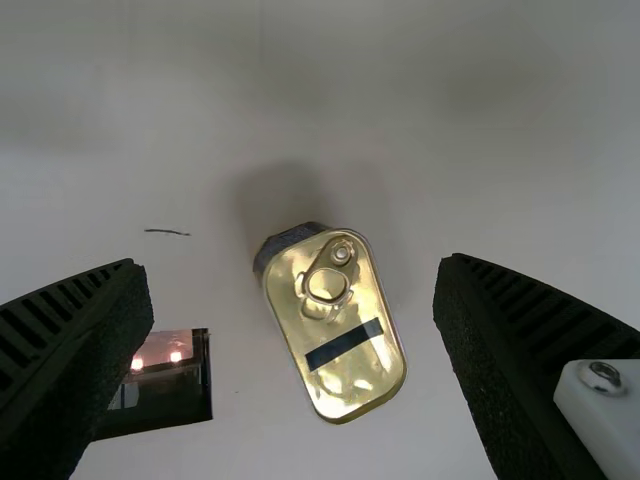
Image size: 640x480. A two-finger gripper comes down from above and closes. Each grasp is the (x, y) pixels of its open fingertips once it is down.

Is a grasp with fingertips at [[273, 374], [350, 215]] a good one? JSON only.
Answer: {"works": true}

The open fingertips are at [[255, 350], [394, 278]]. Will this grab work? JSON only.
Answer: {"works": true}

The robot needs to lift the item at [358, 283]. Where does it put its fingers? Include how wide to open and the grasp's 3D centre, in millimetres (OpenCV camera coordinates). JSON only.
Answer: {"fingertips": [[257, 339], [387, 279]], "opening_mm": 74, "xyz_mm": [2, 38, 200]}

